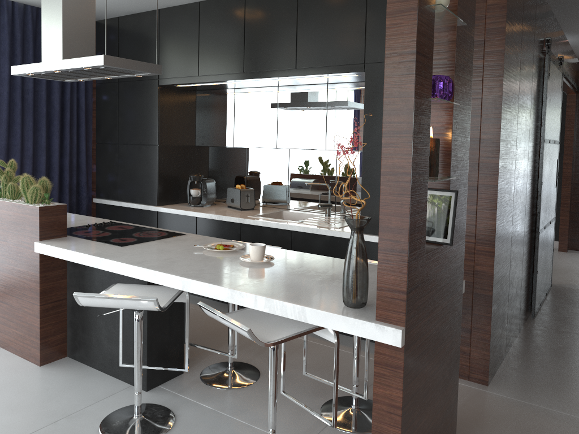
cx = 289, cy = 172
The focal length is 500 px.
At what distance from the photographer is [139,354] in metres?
2.39

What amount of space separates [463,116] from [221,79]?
2.41m

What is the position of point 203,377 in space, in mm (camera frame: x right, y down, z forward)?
(-495, 1184, 2887)

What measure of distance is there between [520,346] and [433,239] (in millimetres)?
1993

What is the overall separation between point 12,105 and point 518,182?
4.22 meters

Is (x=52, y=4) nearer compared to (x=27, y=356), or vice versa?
(x=27, y=356)

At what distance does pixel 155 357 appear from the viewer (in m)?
2.76

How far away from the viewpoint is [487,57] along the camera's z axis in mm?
2816

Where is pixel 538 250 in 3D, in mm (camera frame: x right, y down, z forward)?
(2003, 624, 4016)

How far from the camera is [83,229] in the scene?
3323 mm

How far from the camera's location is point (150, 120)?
4615mm

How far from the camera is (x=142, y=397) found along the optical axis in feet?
8.73

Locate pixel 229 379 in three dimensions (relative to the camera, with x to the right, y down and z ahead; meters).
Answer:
(-0.34, 1.18, 2.85)

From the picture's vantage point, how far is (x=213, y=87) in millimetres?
4651

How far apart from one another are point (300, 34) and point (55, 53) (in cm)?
169

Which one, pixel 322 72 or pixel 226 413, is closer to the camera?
pixel 226 413

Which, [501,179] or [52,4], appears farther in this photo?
[52,4]

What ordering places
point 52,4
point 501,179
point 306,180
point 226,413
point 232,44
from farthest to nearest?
point 306,180 > point 232,44 > point 52,4 > point 501,179 > point 226,413

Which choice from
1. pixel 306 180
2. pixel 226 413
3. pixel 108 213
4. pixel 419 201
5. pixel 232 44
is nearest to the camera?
pixel 419 201

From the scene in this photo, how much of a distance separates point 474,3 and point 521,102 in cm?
133

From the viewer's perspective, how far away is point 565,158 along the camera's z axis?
6.64 m

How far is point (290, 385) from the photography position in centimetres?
283

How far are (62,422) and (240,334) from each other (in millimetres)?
1370
